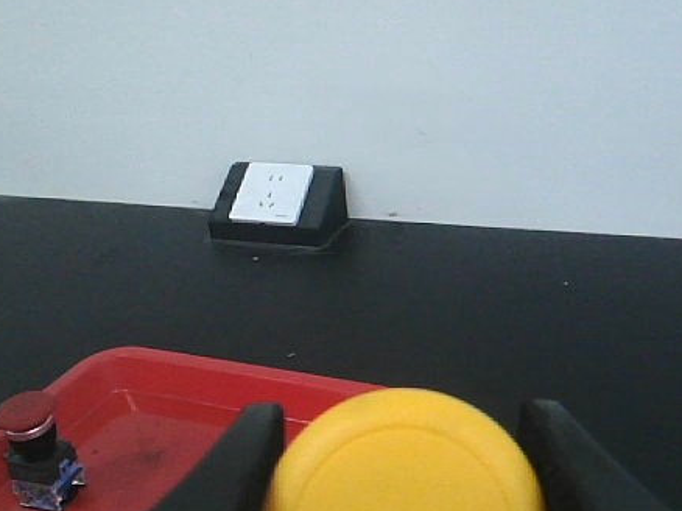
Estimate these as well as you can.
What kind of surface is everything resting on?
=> Everything rests on a plain black surface in front of a pale wall.
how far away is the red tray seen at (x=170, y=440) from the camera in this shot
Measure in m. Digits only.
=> 0.594
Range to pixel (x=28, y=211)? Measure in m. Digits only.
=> 1.092
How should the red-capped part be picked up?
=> Close the gripper gently around the sides of its round cap and lift it straight up, keeping clear of the container's wall.
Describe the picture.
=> A yellow, round-topped object is close to the camera between two dark gripper fingers, with a red tray holding a red-capped part to the left and a white power socket in a black housing behind on a black surface.
